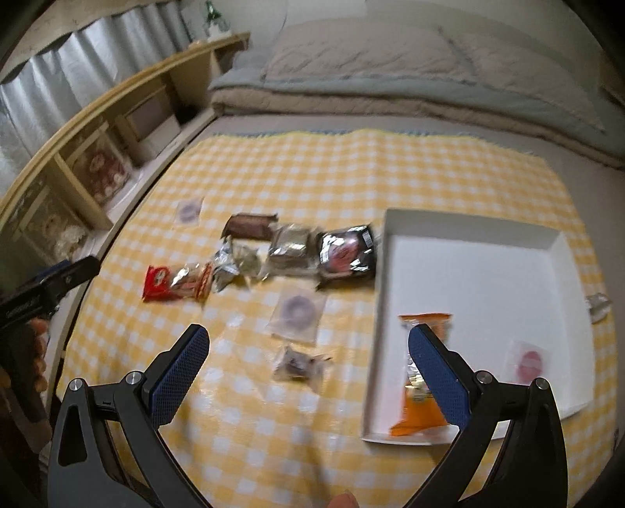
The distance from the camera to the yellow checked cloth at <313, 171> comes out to 441 mm.
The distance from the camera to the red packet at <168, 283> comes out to 311 mm.
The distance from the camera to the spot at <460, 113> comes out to 499 mm.
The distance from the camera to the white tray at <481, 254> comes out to 270 mm.
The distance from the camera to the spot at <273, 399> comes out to 224 mm.
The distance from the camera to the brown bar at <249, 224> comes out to 371 mm.
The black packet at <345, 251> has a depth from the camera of 285 mm.
